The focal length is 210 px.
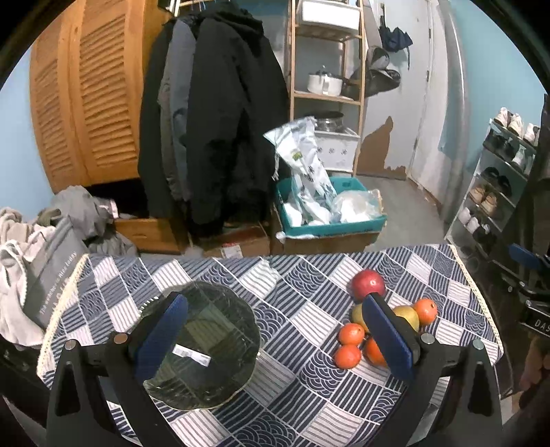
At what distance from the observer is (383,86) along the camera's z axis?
25.47 inches

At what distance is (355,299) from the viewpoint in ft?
1.340

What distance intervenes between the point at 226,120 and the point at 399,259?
1.929ft

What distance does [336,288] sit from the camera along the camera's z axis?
42.7cm

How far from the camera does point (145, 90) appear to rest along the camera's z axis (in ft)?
1.486

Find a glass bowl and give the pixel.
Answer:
(206, 347)

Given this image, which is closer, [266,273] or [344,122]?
[266,273]

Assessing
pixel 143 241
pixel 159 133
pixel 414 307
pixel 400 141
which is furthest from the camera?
pixel 400 141

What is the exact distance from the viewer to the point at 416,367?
5.3 centimetres

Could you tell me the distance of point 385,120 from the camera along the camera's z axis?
138.1 cm

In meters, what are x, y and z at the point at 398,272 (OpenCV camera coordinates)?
(0.306, 0.098, 0.443)

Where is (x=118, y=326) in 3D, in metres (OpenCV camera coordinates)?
(-0.333, 0.204, 0.327)

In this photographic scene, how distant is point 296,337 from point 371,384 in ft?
0.546

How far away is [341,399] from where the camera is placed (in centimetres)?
24.7

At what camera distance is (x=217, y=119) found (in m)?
0.497

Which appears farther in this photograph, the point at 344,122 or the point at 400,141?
the point at 400,141

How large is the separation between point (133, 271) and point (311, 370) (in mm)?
442

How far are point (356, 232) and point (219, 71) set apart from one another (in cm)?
64.0
